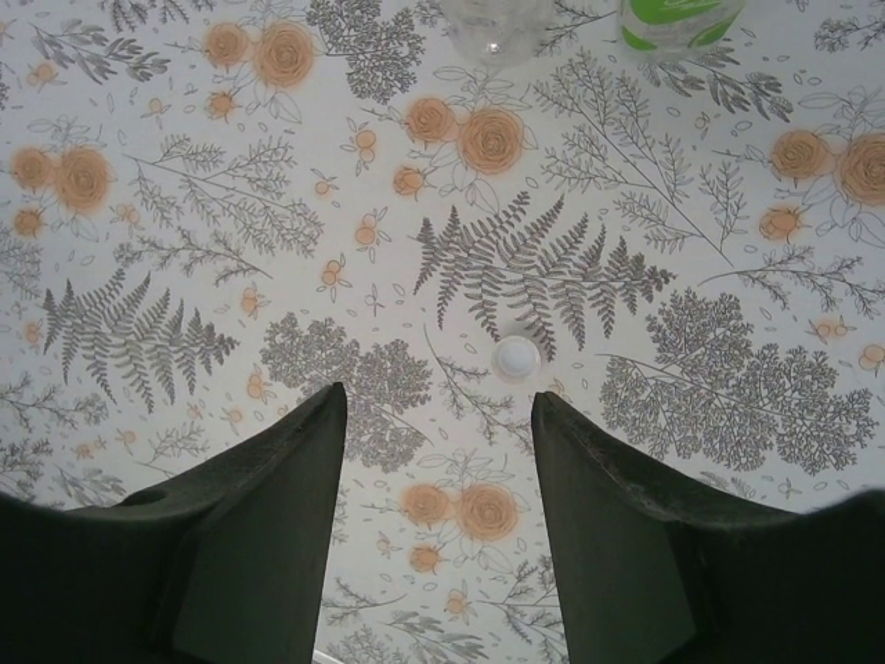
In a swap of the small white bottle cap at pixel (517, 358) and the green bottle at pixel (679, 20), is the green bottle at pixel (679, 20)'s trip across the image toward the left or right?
Left.
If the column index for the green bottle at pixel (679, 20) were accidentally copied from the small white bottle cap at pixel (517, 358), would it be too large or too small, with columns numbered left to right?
Too small.
